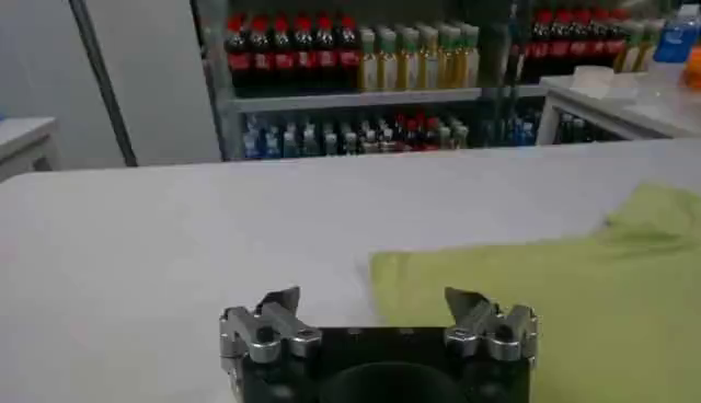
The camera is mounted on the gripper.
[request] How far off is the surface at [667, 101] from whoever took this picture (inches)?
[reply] 34 inches.
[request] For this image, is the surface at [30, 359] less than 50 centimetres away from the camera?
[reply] Yes.
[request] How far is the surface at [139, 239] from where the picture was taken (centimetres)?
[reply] 41 centimetres.
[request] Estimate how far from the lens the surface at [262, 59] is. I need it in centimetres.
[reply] 116 centimetres.
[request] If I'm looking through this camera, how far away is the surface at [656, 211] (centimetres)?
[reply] 42 centimetres.
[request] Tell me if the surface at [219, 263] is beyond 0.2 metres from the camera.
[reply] Yes.
